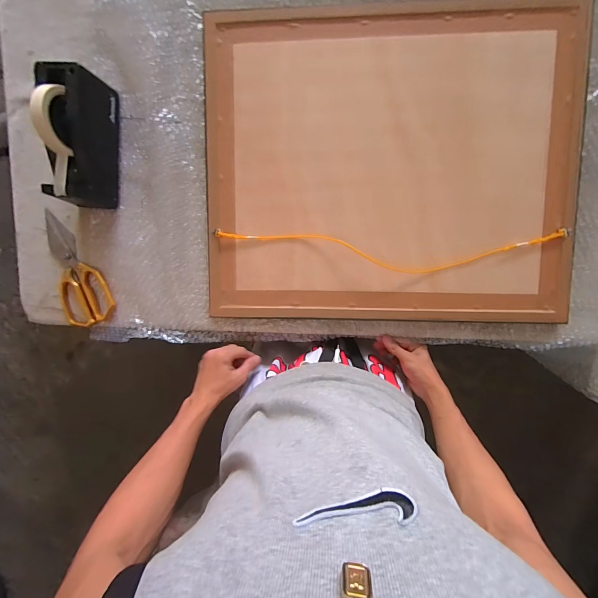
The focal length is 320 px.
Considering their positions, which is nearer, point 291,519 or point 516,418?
point 291,519

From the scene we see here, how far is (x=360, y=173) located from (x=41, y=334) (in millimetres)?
1545

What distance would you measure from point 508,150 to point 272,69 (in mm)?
407

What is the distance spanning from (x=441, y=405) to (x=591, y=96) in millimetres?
545

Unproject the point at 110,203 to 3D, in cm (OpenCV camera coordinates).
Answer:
(-33.8, -17.2, 58.6)

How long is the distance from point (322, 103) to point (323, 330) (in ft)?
1.246

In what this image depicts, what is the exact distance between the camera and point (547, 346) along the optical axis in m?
0.544

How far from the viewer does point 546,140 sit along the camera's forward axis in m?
0.491

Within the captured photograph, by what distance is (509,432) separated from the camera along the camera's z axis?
59.72 inches

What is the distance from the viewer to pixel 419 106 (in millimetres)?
499

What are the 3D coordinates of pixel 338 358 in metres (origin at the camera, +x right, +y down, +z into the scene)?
(0.068, 0.100, 0.543)

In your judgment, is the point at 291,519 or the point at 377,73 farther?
the point at 377,73

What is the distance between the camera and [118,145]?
0.585m

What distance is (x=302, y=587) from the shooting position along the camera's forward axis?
16.2 centimetres

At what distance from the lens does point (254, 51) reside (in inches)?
20.80

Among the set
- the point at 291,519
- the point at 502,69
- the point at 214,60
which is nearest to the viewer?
the point at 291,519

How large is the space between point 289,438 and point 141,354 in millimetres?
1575

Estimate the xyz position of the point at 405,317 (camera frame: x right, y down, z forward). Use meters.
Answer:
(0.188, 0.031, 0.555)

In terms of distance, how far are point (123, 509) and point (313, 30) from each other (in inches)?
28.37

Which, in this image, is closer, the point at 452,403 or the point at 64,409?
the point at 452,403

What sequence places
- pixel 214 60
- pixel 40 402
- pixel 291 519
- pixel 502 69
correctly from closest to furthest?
pixel 291 519, pixel 502 69, pixel 214 60, pixel 40 402

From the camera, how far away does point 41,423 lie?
5.016 feet

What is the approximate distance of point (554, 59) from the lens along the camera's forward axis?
0.474m
